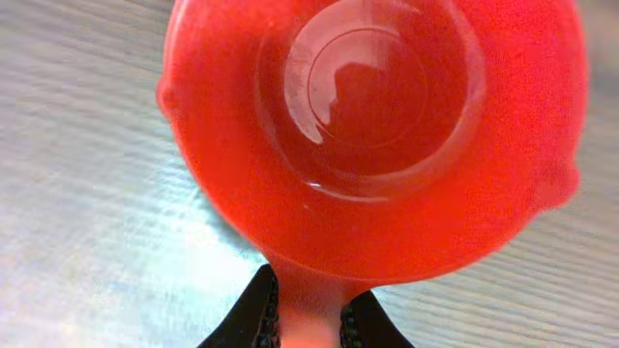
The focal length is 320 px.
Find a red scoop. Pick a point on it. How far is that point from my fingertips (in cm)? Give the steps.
Where the fingertips would meet: pixel (309, 285), depth ≈ 9.5 cm
Red scoop: pixel (377, 116), depth ≈ 9.1 cm
Forward = object depth - fingertip depth = 9.1 - 9.5 = -0.4 cm
Right of the fingertips ≈ 2.0 cm
Down from the fingertips ≈ -5.0 cm
Distance = √(forward² + right² + down²) = √((-0.4)² + 2.0² + (-5.0)²) = 5.4 cm
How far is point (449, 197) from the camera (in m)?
0.10
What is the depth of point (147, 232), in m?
0.11
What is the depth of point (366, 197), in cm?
9.7
